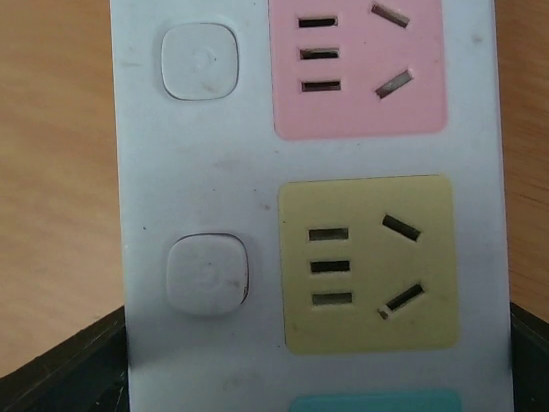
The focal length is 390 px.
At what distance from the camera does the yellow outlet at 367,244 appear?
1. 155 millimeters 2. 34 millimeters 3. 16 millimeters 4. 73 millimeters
4
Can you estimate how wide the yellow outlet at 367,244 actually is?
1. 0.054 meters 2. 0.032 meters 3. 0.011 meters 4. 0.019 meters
2
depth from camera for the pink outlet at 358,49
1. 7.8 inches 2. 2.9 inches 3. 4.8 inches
2
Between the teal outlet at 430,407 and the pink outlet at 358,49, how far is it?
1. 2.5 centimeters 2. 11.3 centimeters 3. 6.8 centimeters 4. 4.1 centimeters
3
